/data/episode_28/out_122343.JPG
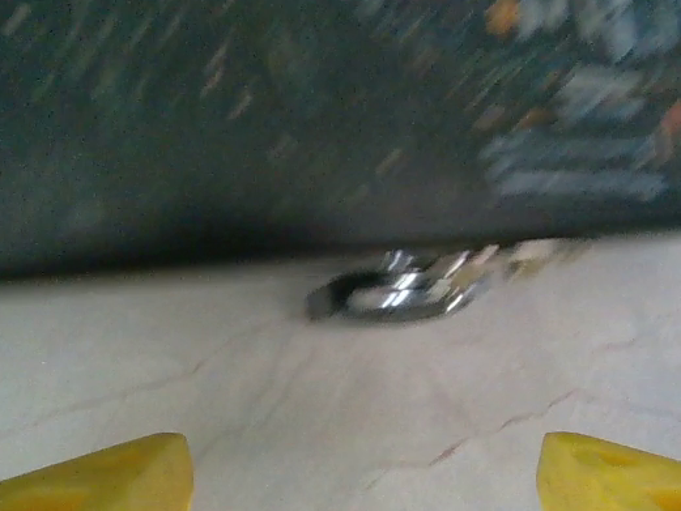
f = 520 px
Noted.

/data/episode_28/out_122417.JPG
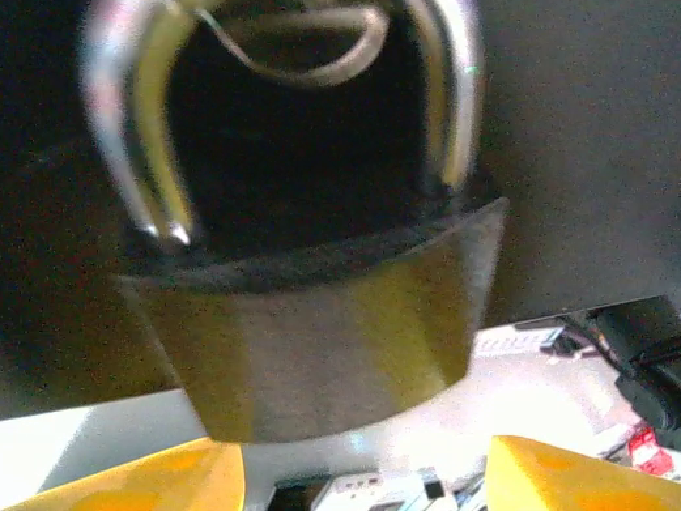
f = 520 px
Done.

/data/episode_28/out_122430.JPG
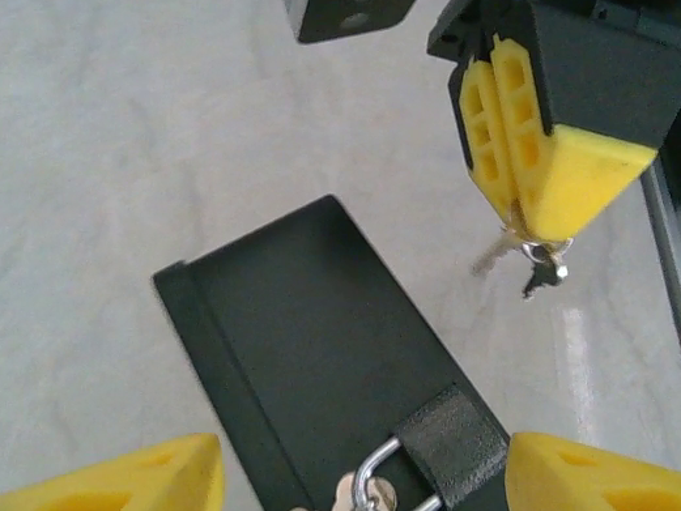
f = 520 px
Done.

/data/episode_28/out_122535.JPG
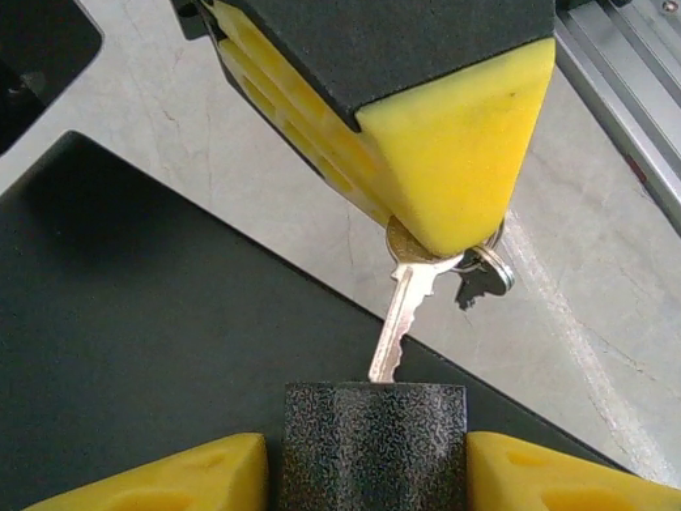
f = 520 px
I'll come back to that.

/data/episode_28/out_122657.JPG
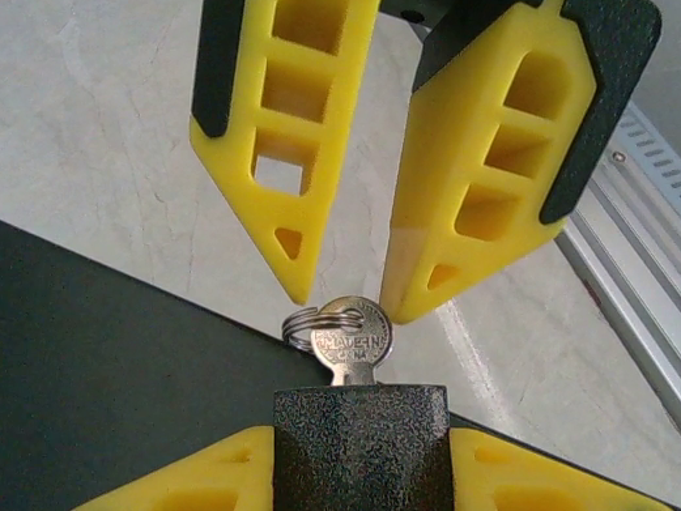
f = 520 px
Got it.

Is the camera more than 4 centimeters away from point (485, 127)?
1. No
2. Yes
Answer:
2
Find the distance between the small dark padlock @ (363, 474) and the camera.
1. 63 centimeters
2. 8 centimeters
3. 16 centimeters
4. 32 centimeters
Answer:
2
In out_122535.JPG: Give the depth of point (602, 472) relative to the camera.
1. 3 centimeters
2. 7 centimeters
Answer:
2
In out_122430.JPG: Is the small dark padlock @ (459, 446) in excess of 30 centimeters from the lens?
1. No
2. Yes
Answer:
1
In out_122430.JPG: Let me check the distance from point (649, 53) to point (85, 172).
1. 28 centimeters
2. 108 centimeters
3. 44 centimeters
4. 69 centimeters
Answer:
3
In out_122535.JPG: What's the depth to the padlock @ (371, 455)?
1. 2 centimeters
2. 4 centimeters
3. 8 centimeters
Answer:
3
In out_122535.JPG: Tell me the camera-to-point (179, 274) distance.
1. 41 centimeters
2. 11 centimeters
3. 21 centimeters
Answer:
2
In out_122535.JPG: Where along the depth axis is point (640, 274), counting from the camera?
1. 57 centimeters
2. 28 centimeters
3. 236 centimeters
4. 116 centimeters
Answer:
2
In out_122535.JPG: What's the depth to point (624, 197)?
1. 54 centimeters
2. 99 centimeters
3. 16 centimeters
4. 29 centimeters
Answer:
4
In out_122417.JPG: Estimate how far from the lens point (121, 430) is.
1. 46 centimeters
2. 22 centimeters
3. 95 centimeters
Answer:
1
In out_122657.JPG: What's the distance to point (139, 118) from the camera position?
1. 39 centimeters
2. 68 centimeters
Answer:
1
